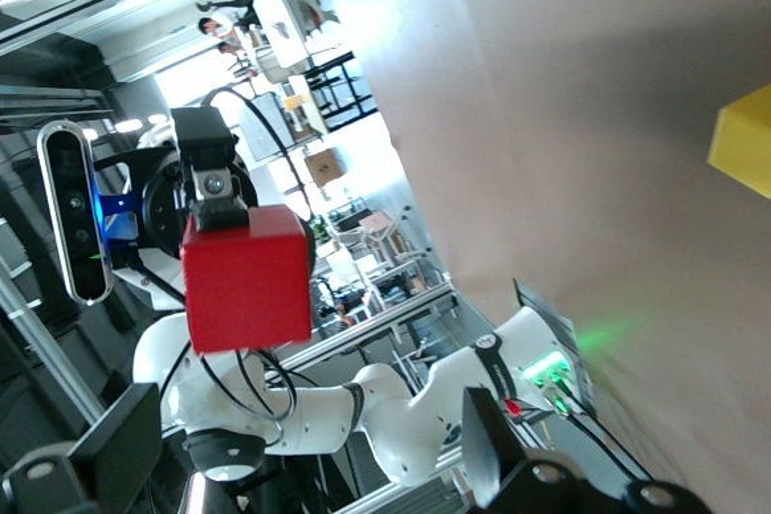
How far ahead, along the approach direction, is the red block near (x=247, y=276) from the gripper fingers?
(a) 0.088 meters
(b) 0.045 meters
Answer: (b) 0.045 meters
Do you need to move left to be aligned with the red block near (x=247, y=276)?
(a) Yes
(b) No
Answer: (a) Yes
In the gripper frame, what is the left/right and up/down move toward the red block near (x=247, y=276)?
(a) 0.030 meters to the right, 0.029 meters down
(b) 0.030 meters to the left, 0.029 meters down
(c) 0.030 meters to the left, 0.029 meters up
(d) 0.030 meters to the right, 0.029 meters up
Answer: (c) 0.030 meters to the left, 0.029 meters up
